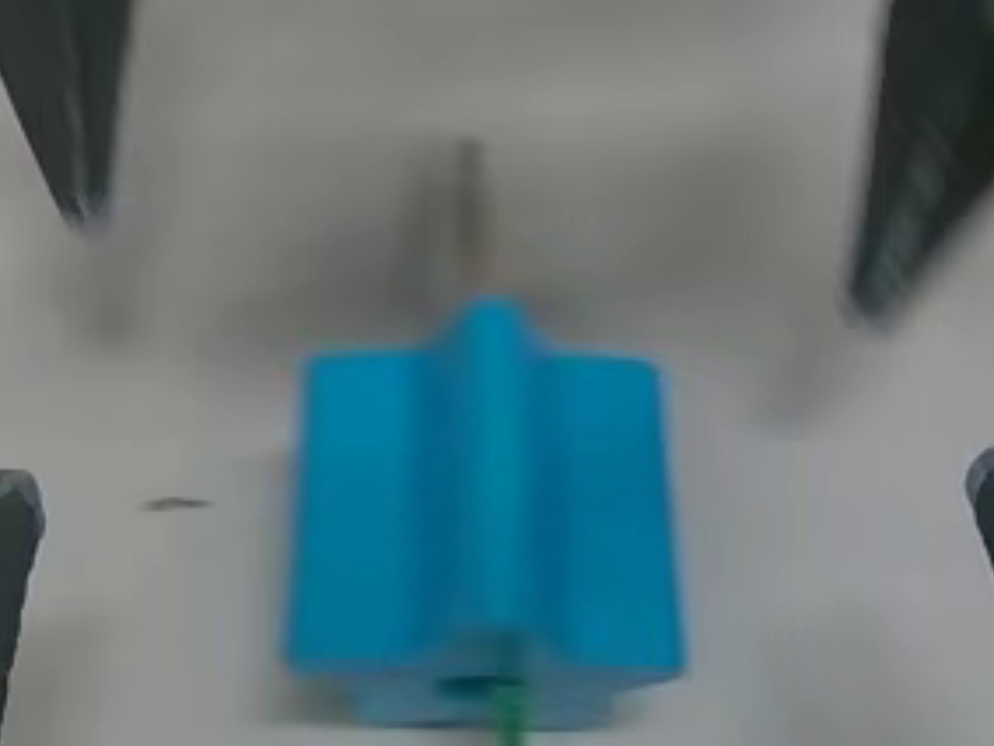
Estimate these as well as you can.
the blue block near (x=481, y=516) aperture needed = 0.03 m
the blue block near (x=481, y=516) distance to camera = 0.11 m
